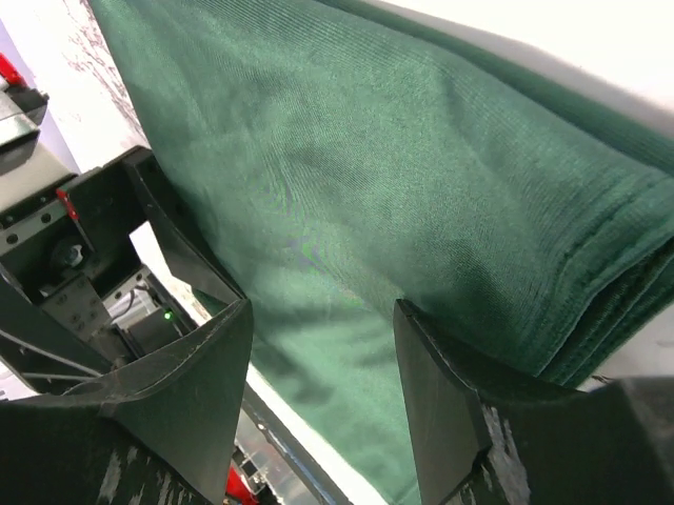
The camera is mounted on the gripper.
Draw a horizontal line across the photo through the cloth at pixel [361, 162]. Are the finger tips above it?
No
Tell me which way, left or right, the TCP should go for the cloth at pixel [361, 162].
Right
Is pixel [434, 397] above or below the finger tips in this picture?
Below
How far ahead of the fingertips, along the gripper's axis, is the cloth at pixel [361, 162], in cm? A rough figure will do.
2 cm
